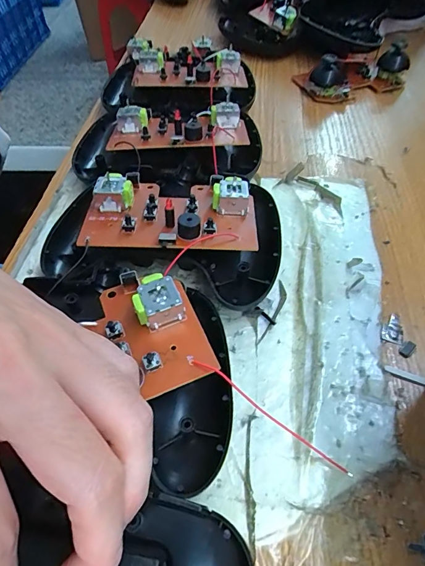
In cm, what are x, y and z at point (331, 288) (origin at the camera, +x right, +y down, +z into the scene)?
(6.3, 0.3, 20.4)

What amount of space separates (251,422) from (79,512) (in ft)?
0.261

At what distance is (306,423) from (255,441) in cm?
2.3

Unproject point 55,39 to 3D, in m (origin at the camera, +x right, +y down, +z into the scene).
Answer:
(-0.917, -1.421, 2.243)

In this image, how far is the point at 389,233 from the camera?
0.233 m

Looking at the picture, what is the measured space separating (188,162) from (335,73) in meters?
0.169

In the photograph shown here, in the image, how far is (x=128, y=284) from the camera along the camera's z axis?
0.575 feet

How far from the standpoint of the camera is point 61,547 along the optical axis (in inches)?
5.03

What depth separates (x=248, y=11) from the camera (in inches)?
15.70

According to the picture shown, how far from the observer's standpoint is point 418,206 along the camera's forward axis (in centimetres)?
24.6

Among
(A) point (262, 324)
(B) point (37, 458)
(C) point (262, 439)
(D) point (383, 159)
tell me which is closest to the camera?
(B) point (37, 458)

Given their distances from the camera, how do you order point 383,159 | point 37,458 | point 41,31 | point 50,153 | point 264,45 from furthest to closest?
point 41,31, point 50,153, point 264,45, point 383,159, point 37,458

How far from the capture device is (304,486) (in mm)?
147

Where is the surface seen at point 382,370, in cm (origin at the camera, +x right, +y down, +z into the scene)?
(7.7, 4.0, 17.5)

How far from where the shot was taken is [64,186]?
260 millimetres

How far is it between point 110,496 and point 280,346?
0.342 feet

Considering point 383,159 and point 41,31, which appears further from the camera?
point 41,31

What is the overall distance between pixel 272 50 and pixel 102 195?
0.888ft

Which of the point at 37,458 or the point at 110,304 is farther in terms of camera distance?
the point at 110,304

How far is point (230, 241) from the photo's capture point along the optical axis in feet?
0.650

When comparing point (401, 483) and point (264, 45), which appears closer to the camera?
point (401, 483)

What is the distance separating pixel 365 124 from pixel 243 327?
21.9 centimetres

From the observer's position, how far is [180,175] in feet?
0.806
